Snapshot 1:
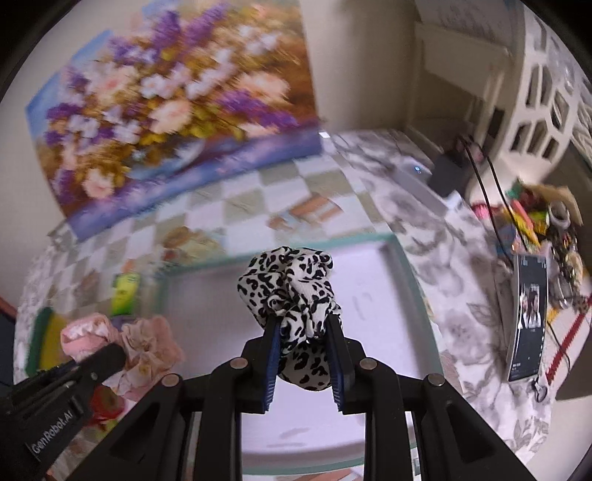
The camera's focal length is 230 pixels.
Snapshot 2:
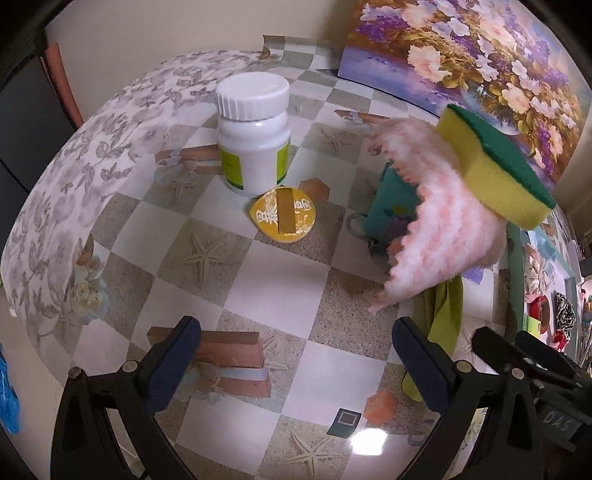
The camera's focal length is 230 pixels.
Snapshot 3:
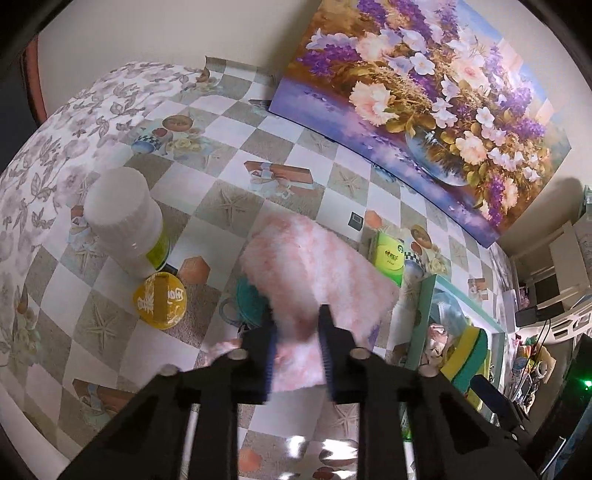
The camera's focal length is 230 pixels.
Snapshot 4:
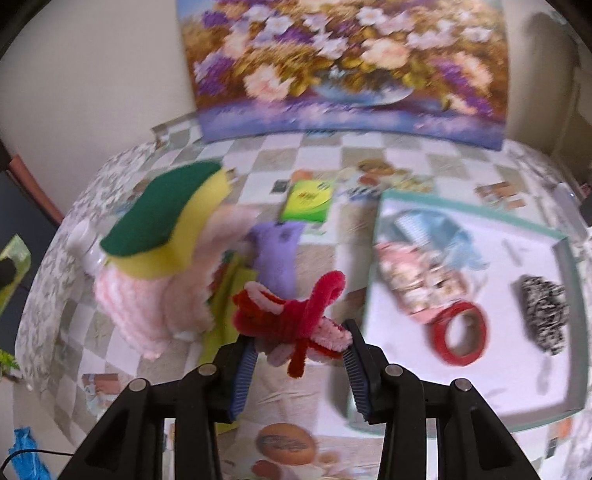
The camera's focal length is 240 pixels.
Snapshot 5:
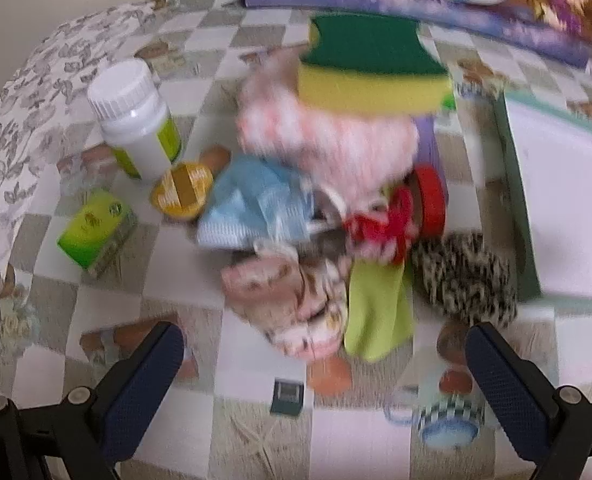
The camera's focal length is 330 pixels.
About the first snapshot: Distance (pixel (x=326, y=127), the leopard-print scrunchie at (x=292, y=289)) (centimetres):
43.4
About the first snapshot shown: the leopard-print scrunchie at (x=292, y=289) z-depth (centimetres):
11.3
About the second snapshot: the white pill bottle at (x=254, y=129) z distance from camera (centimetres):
13.2
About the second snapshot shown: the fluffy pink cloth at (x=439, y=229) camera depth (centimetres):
9.6
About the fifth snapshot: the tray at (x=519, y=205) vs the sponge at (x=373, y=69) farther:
tray
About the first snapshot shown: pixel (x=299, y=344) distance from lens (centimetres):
10.7
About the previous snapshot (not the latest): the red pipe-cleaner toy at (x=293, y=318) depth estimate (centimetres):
9.2
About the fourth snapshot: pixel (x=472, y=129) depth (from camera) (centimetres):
31.2
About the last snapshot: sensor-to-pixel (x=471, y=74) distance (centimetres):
33.1
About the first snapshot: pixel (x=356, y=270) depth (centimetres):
26.2
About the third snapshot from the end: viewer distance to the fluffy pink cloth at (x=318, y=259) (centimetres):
14.5
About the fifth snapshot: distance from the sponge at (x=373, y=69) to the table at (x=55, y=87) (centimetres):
48.8
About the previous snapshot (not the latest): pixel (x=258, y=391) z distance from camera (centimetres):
17.7
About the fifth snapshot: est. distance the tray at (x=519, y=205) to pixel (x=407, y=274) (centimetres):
12.0
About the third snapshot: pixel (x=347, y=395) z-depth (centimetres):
6.6
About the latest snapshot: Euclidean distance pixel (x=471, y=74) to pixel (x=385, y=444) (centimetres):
40.4
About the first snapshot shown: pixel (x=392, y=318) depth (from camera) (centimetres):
22.9
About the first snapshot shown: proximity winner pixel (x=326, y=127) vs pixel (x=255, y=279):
pixel (x=255, y=279)
